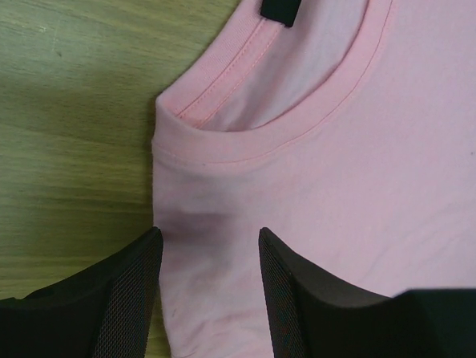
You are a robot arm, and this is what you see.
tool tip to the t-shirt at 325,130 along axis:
5.5 cm.
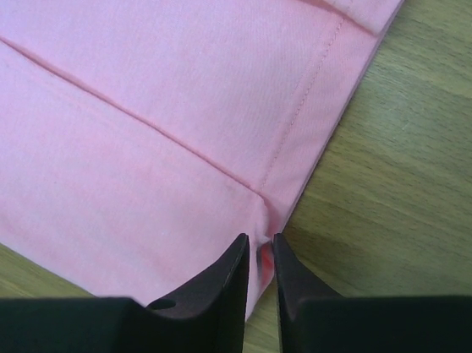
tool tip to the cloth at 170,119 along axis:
5.5 cm.
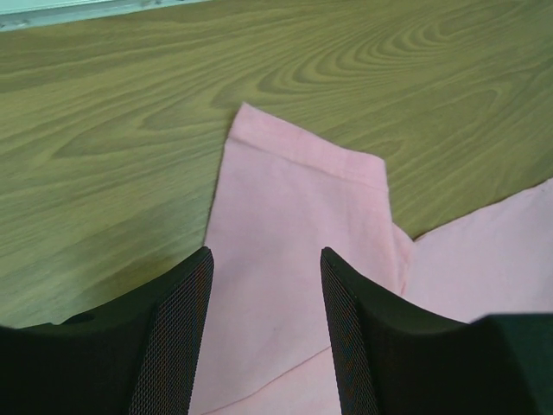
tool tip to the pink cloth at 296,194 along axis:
7.3 cm.
